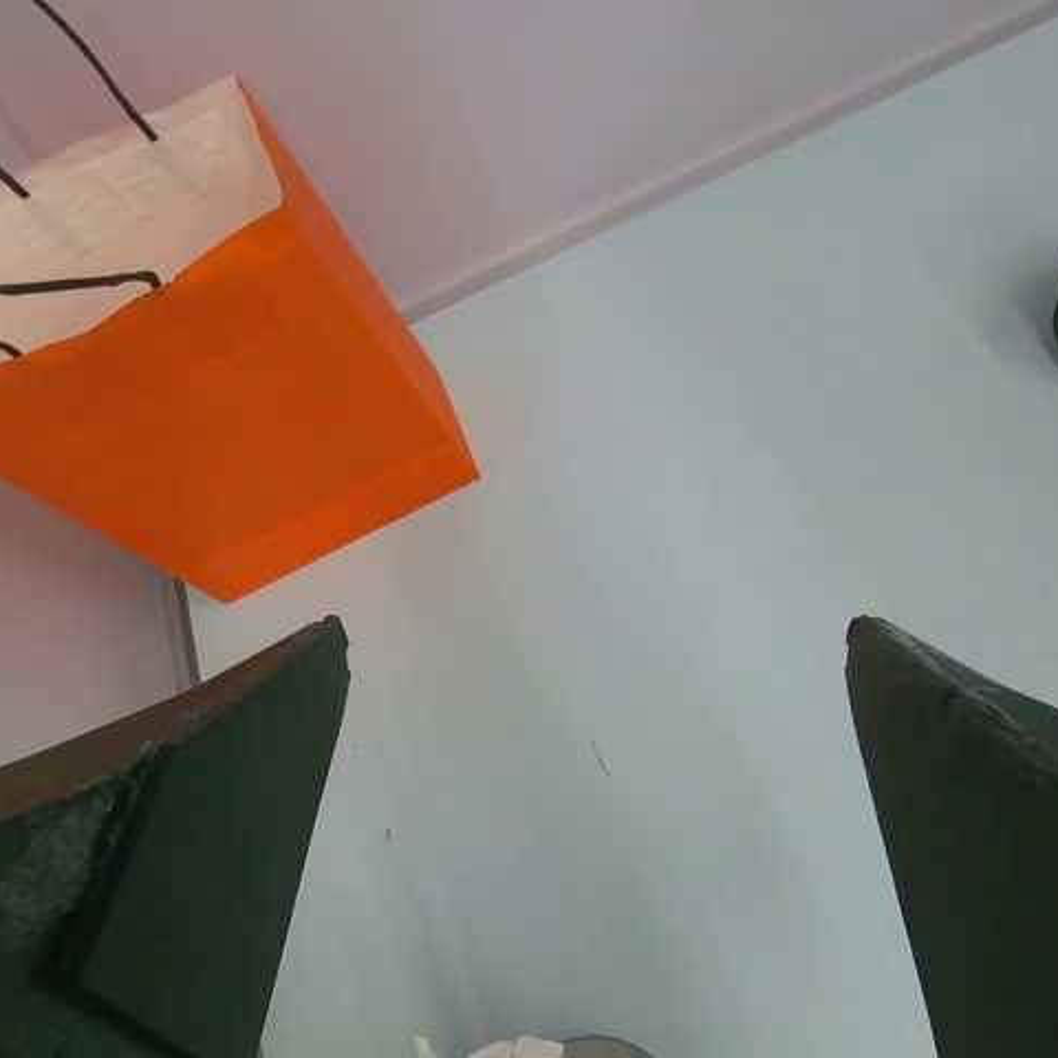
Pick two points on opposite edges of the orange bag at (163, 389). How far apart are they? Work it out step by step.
Physical size ~ 27.5 cm
Edges: (21, 179), (286, 572)
Apparent size = sqrt((286 - 21)**2 + (572 - 179)**2) = 474 px
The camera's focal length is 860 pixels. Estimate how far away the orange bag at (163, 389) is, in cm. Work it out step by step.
Depth = focal length * physical size / apparent size = 860 * 27.5 / 474 = 49.9 cm
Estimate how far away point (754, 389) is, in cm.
59.7
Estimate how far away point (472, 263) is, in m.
0.697
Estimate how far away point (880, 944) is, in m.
0.439
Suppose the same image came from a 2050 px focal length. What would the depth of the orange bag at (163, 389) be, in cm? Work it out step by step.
Depth = focal length * physical size / apparent size = 2050 * 27.5 / 474 = 118.9 cm
